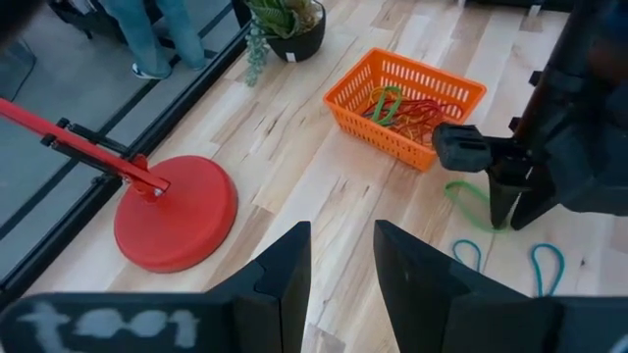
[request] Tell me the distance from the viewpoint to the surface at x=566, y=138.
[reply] about 220 mm
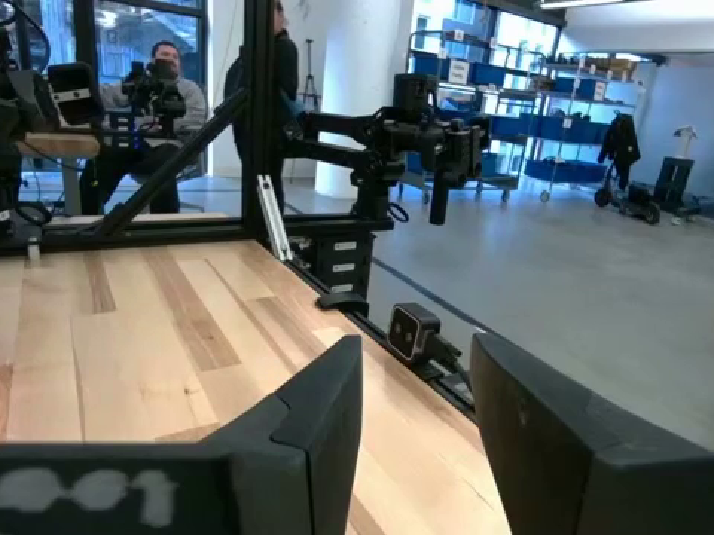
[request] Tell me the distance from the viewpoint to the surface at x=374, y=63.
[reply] about 3712 mm
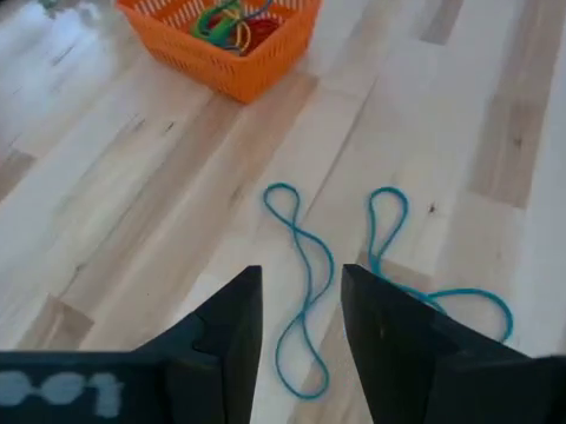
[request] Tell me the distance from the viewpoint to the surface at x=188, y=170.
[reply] about 293 mm
